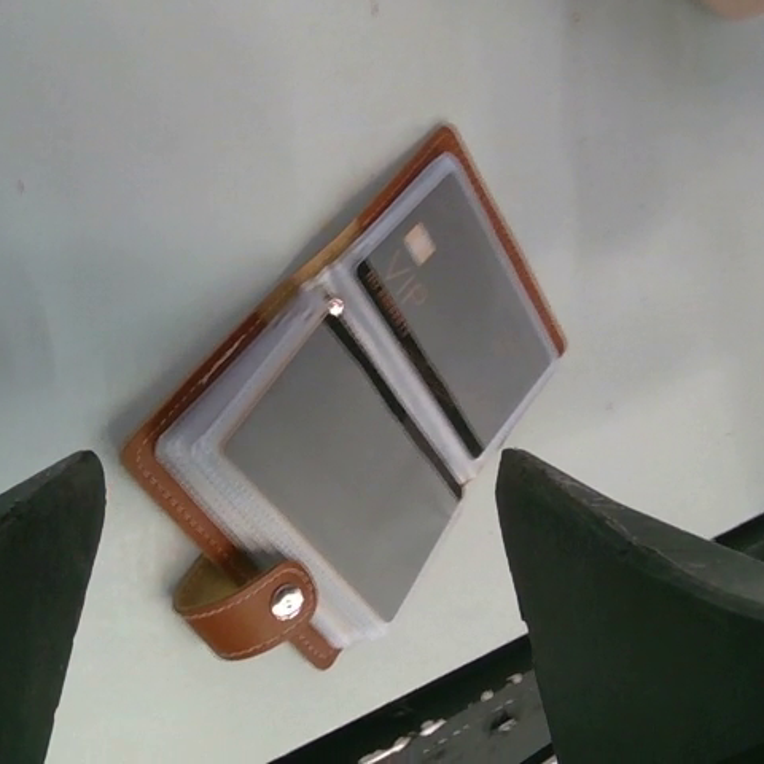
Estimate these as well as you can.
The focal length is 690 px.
If the black VIP card at pixel (x=435, y=277) rolls and bumps the wallet, does the wallet get pushed left or right as the camera sees it? Return JSON. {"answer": "left"}
If the card holder at pixel (x=249, y=604) were shoved to the left across the picture, would it head toward the middle or the edge? Return JSON. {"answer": "the edge"}
Moving from the wallet to the black VIP card at pixel (x=435, y=277), does the horizontal pixel coordinate increase? Return JSON. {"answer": "yes"}
